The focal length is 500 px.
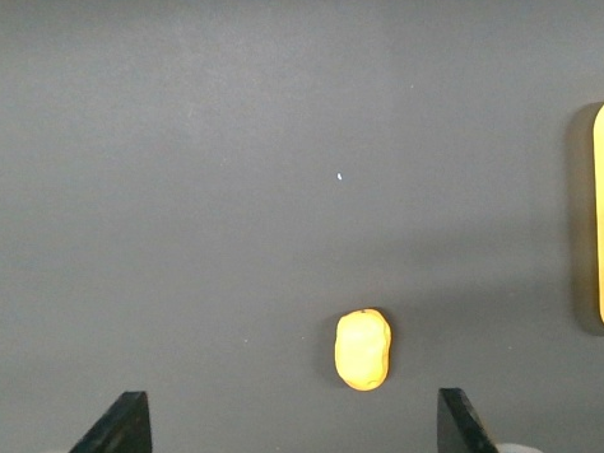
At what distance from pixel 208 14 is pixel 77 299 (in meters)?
0.347

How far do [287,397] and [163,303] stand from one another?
0.589ft

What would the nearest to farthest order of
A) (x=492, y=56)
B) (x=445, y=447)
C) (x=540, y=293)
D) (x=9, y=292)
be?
(x=445, y=447) → (x=492, y=56) → (x=540, y=293) → (x=9, y=292)

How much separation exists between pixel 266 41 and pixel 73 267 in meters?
0.329

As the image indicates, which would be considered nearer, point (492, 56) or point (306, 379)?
point (492, 56)

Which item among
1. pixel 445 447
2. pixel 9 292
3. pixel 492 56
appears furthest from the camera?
pixel 9 292

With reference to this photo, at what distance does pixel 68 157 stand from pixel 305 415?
0.394 metres

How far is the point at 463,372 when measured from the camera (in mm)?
554

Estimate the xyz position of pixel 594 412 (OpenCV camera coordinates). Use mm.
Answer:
(340, 217, 549)

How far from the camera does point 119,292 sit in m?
0.568

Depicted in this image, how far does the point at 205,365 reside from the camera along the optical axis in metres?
0.575

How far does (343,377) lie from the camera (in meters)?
0.522

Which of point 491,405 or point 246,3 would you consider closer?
point 246,3

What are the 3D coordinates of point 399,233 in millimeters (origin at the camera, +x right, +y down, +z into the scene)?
(106, 8, 534)

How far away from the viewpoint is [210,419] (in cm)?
58.5

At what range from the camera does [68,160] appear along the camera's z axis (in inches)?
21.57

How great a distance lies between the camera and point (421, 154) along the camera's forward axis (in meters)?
0.519

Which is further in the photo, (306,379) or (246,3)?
(306,379)

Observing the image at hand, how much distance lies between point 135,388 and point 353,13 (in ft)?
1.592

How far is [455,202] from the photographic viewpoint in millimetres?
524

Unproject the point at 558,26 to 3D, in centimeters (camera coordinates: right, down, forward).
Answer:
(26.0, -20.3, 48.7)

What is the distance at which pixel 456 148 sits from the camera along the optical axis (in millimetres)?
515

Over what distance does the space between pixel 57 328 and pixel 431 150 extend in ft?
1.535
